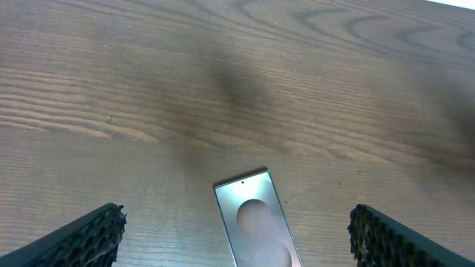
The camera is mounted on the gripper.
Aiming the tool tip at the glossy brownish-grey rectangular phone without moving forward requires 1.0 inches right and 6.6 inches down.
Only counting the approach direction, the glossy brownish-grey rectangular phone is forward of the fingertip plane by 5.4 inches.
